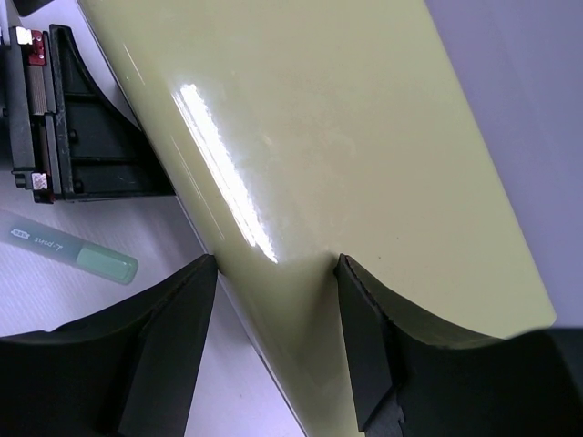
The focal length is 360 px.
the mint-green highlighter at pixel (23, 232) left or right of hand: left
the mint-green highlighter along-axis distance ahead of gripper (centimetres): 9
